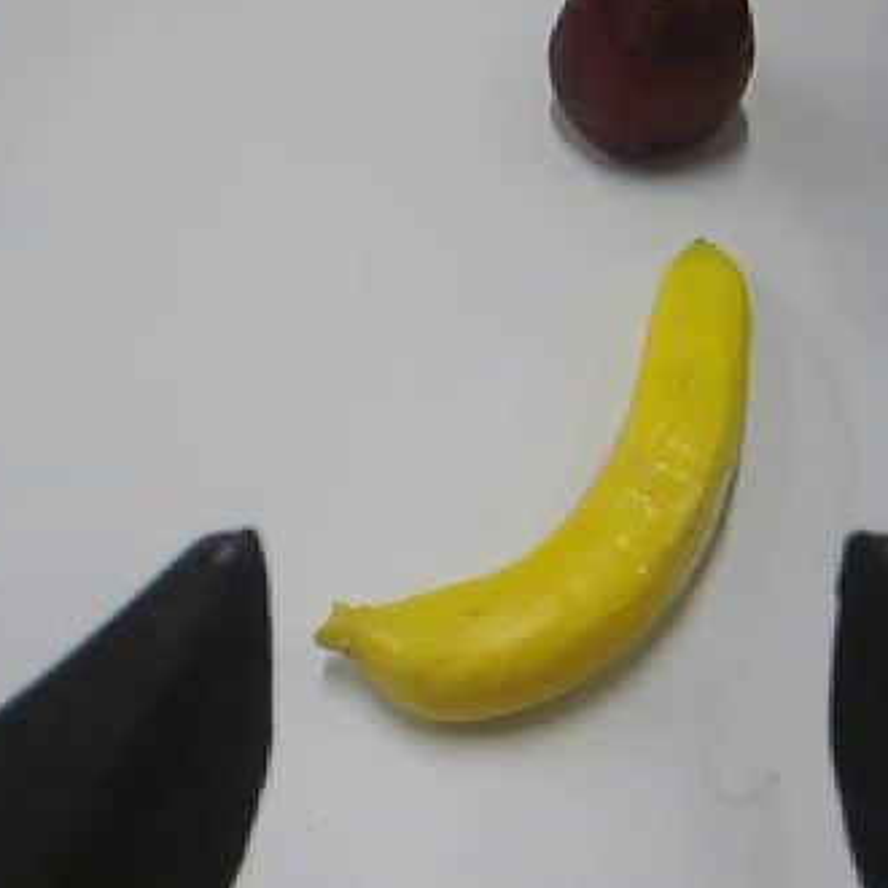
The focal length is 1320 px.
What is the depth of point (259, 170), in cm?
48.8
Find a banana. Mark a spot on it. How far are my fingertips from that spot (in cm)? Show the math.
Where the fingertips would meet: pixel (552, 661), depth: about 12.0 cm
Banana: pixel (671, 464), depth: about 36.9 cm
Forward = object depth - fingertip depth = 36.9 - 12.0 = 24.9 cm
Right of the fingertips: about 3.9 cm
Down from the fingertips: about 1.9 cm
Straight-line distance = sqrt(forward^2 + right^2 + down^2) = sqrt(24.9^2 + 3.9^2 + 1.9^2) = 25.3 cm
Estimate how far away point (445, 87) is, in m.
0.519
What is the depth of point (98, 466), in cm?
40.3
